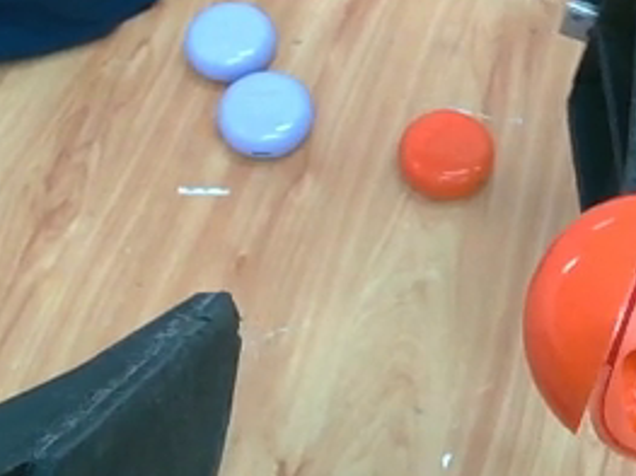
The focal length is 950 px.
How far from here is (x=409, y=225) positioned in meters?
0.479

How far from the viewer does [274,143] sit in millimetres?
492

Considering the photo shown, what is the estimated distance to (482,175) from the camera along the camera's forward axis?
18.61 inches

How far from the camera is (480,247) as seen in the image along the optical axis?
0.469 metres

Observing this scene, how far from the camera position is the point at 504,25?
0.536m

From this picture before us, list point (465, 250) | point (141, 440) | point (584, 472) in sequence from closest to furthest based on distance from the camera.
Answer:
1. point (141, 440)
2. point (584, 472)
3. point (465, 250)

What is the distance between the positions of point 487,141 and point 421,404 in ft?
0.454

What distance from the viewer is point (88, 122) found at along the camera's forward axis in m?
0.529

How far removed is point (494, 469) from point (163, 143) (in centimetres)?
24.4

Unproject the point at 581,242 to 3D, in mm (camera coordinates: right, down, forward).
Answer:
(47, 1, 166)

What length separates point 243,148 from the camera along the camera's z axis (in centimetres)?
49.7

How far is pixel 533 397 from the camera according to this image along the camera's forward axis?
43.0cm

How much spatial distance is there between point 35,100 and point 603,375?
43.7 cm

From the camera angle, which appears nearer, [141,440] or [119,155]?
[141,440]

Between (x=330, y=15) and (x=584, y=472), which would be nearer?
(x=584, y=472)

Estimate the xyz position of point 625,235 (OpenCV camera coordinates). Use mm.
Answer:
(55, 0, 165)

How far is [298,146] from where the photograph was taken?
0.508 meters

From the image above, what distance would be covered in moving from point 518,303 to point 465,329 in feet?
0.097

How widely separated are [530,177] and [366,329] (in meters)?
0.120

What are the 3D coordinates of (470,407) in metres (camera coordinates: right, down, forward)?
(0.070, 0.077, 0.430)

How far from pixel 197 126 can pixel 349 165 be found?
0.087 metres

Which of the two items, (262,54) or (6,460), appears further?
(262,54)

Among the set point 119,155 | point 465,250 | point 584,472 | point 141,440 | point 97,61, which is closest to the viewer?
point 141,440
